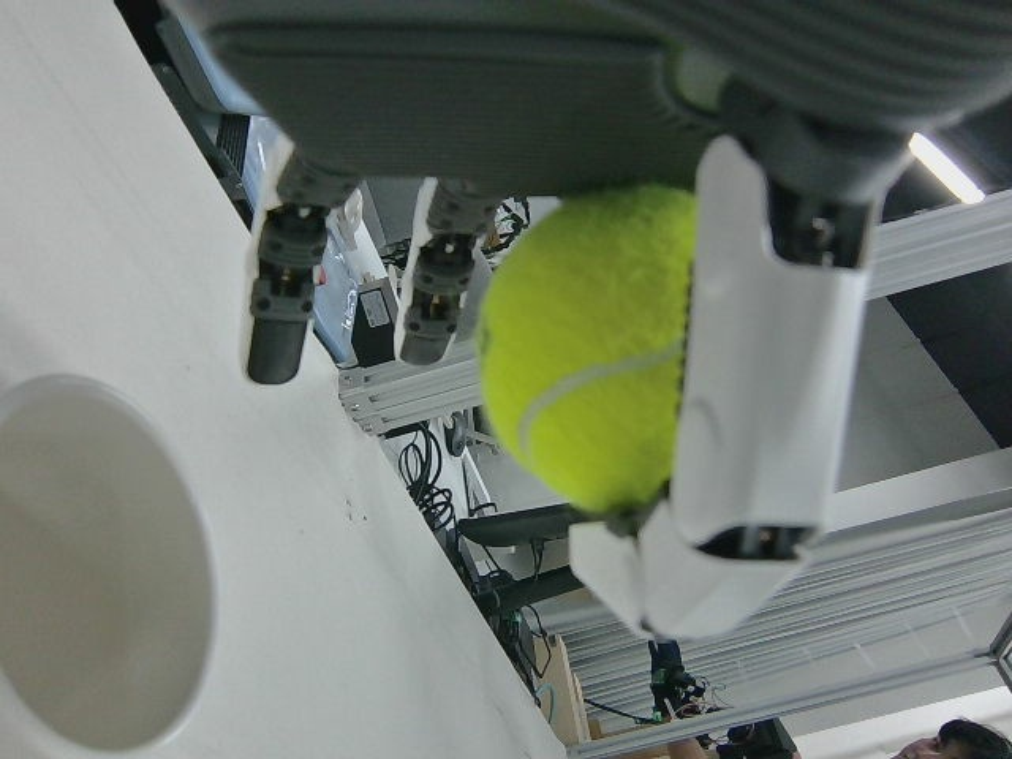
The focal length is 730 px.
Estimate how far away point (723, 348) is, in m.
0.08
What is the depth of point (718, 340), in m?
0.08
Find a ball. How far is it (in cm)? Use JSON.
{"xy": [595, 356], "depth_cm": 10.5}
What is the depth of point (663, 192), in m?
0.11
